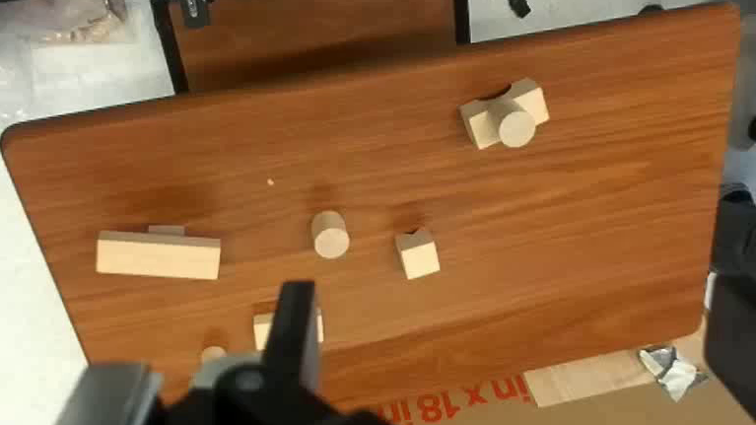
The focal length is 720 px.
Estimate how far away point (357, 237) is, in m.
0.633
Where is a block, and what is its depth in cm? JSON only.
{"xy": [132, 253], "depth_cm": 55.5}
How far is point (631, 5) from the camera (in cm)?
140.8
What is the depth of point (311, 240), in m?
0.627
